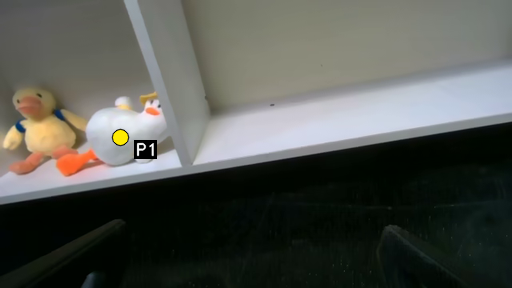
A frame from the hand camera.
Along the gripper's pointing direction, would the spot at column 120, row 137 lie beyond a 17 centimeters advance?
yes
